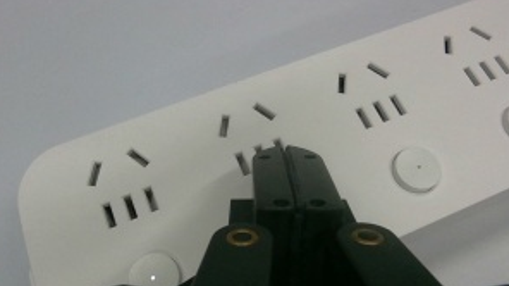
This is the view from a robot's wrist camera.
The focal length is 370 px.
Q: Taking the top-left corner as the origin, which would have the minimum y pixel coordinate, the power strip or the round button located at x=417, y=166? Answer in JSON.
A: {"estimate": "the power strip"}
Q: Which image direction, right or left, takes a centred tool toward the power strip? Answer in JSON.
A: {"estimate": "right"}
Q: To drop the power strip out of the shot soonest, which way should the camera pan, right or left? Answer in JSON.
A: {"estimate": "left"}
